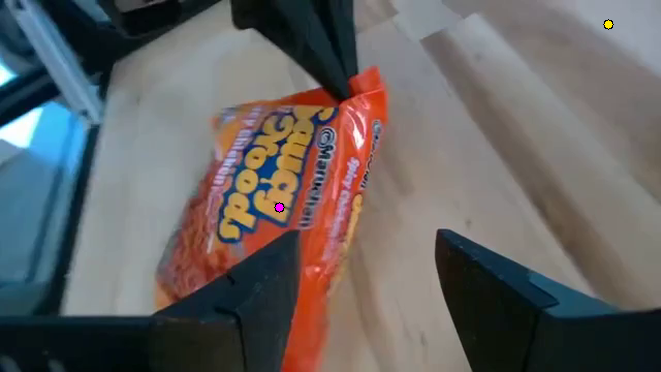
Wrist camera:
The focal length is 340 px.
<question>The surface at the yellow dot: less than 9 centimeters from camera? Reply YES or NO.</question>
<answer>NO.</answer>
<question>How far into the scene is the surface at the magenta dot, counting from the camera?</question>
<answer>About 15.9 centimeters.</answer>
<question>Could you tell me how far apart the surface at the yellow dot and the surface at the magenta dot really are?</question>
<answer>About 21.8 centimeters.</answer>
